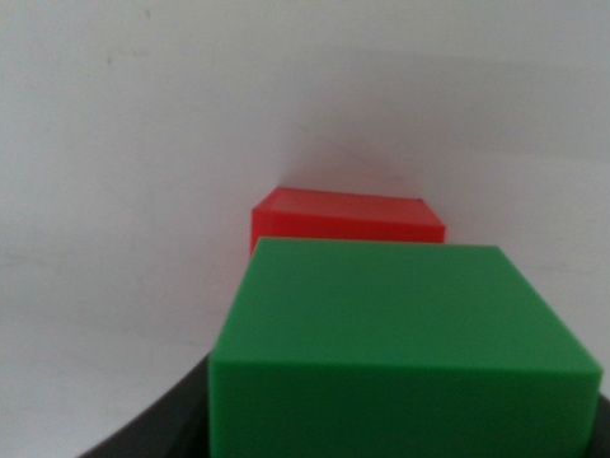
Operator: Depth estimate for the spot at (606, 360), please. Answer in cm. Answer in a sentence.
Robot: The picture puts the spot at (606, 360) at a depth of 19.7 cm.
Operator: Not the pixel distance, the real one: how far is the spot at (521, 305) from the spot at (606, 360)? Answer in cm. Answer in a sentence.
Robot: The Euclidean distance from the spot at (521, 305) to the spot at (606, 360) measures 11.9 cm.
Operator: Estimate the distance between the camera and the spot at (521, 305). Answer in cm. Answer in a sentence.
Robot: Looking through the camera, the spot at (521, 305) is about 10.3 cm away.
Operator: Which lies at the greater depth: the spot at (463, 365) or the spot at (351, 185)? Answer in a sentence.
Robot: In this photo, of the spot at (463, 365) and the spot at (351, 185), the more distant one is the spot at (351, 185).
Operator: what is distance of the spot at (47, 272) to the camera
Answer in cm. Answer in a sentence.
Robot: The z-distance from the camera to the spot at (47, 272) is 20.6 cm.
